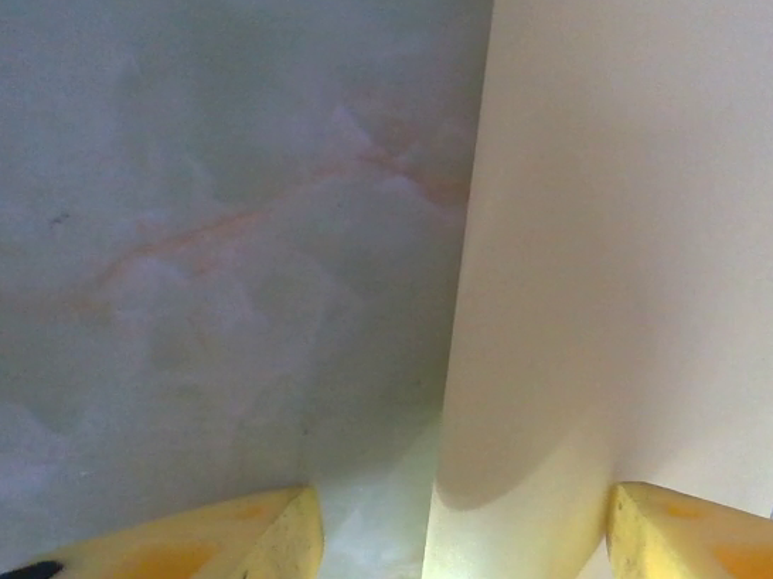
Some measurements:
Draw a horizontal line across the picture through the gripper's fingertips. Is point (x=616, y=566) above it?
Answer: no
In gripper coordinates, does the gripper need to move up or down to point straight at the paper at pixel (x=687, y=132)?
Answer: up
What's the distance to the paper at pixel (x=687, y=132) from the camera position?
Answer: approx. 91 mm
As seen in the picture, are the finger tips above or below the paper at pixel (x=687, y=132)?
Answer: below
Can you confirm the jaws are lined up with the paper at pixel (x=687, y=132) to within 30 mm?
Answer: no
